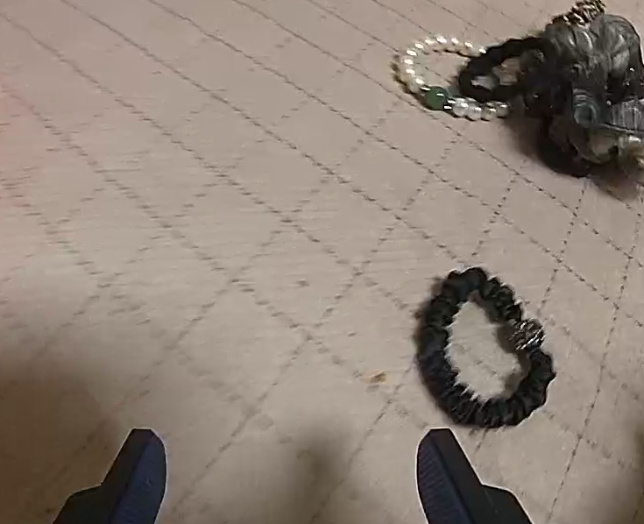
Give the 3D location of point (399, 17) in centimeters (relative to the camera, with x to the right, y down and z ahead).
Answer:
(4.9, -15.0, 30.3)

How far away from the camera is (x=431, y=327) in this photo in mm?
188

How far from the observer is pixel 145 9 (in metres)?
0.276

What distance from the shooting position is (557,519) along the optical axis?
0.514ft

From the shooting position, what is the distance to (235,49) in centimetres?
26.4

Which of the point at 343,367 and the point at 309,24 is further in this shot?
the point at 309,24

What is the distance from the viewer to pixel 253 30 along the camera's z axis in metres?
0.274

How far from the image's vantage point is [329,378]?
175 millimetres

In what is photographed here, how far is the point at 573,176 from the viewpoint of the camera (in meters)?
0.252

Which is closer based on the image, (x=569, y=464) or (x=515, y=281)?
(x=569, y=464)

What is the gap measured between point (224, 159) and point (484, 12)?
22.1 cm

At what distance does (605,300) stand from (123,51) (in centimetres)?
26.1

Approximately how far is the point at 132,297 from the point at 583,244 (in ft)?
0.636

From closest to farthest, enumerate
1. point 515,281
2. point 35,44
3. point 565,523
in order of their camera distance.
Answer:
point 565,523 → point 515,281 → point 35,44

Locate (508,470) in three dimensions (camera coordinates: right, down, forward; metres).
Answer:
(0.064, 0.070, 0.165)

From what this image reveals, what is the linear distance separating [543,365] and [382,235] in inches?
3.16

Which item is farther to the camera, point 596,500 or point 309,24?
point 309,24

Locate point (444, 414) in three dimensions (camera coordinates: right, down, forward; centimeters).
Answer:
(4.2, 5.1, 17.4)

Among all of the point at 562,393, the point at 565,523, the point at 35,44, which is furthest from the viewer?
the point at 35,44

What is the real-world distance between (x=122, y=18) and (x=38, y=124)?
91 mm

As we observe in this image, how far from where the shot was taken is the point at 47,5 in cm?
27.1

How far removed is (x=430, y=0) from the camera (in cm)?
32.1

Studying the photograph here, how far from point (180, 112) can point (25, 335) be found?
0.122m
